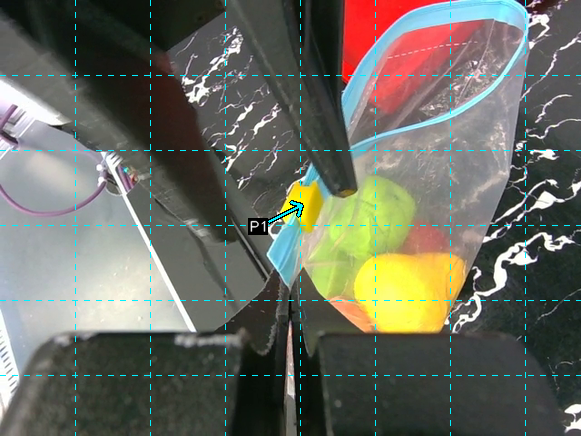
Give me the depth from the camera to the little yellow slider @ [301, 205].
10.7 cm
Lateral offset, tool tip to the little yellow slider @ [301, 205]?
Right 0.4 cm
